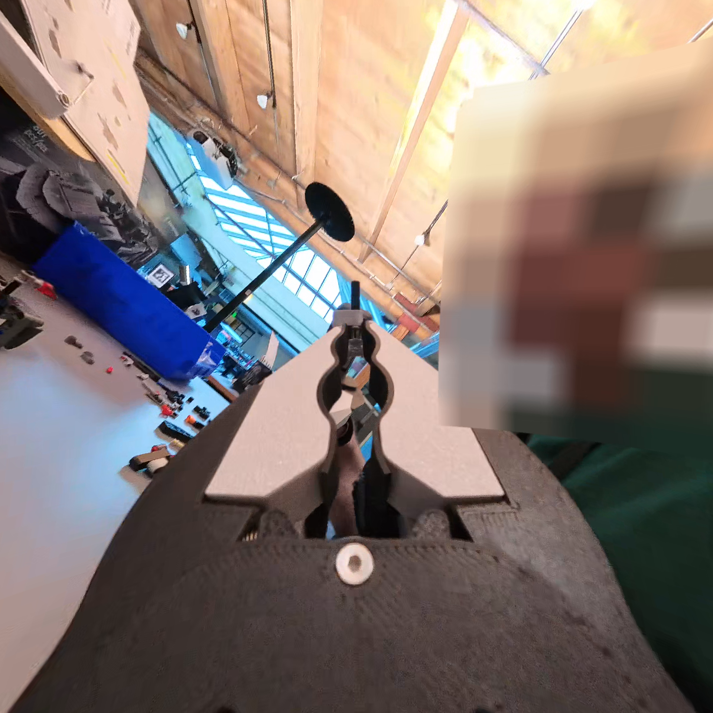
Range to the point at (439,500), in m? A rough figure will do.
about 0.06 m

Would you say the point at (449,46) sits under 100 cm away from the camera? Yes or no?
no

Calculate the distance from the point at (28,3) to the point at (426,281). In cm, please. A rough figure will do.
about 447 cm

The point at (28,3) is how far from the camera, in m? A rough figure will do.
about 0.24 m

